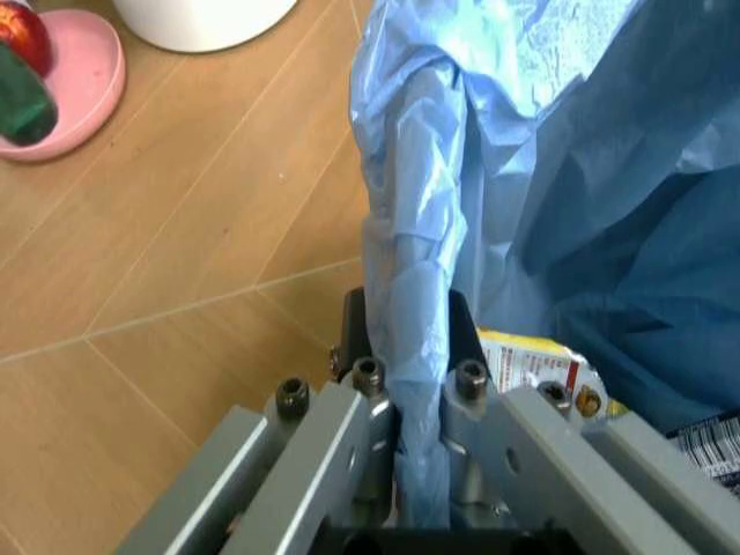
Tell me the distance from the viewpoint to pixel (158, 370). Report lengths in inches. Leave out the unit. 16.5
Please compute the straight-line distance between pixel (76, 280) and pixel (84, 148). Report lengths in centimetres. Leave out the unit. 15.9
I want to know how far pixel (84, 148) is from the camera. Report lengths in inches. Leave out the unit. 20.5
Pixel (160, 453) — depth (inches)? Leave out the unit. 15.4
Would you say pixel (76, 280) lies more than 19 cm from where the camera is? Yep.
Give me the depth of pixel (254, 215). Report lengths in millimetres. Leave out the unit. 487
